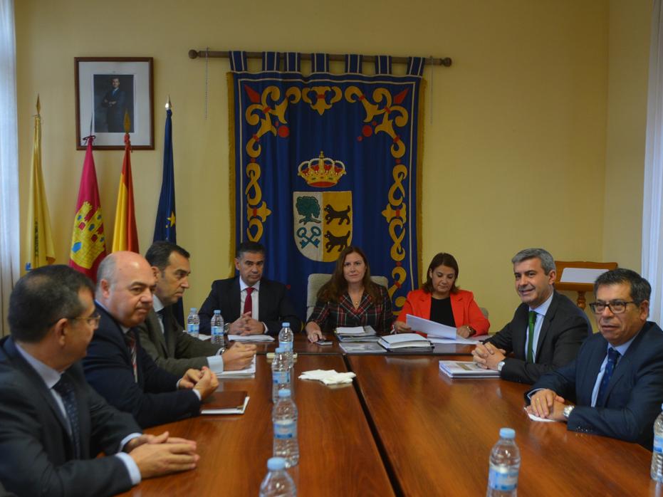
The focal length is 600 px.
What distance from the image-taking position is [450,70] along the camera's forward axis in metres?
5.20

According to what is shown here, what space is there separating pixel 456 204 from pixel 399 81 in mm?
1177

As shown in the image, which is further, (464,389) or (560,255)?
(560,255)

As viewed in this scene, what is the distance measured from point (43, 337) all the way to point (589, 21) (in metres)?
5.23

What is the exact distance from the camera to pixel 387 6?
5.13 metres

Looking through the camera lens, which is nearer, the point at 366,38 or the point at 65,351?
the point at 65,351

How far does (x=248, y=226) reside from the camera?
16.7 feet

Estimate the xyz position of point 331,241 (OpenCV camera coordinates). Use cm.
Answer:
(0, -6, 516)

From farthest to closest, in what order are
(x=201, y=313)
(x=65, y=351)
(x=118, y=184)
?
(x=118, y=184), (x=201, y=313), (x=65, y=351)

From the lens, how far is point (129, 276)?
223cm

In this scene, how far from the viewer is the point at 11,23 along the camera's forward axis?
4.49m

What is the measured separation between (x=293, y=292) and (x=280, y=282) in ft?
0.87

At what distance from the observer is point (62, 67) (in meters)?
4.95

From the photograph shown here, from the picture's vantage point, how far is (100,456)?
1.90 metres

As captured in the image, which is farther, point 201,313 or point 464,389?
point 201,313

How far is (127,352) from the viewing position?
2.19 metres

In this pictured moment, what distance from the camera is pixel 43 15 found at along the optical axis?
4.91 meters

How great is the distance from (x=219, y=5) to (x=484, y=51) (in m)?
2.29

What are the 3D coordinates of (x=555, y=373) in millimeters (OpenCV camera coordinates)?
(981, 546, 2583)

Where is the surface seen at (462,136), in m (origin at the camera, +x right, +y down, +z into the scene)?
(1.16, -0.99, 5.24)

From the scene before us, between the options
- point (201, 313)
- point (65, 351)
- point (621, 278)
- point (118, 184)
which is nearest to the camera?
point (65, 351)

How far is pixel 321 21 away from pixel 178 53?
1.22 metres

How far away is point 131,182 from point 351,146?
71.6 inches
